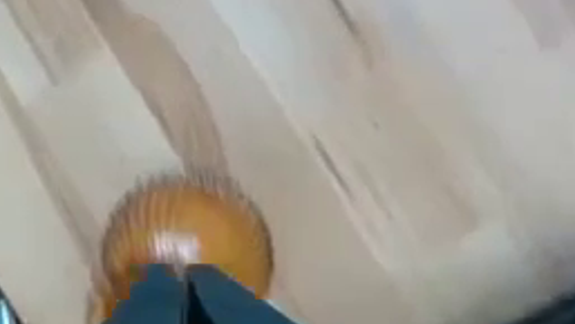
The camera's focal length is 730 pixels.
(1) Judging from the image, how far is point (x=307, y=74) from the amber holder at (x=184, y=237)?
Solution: 80 millimeters
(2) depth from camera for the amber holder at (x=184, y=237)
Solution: 282 millimeters
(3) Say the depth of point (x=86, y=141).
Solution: 293 millimeters
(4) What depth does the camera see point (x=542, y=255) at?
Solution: 304 millimeters
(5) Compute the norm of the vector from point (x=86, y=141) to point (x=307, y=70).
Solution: 94 millimeters
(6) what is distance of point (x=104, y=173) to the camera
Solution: 295 millimeters
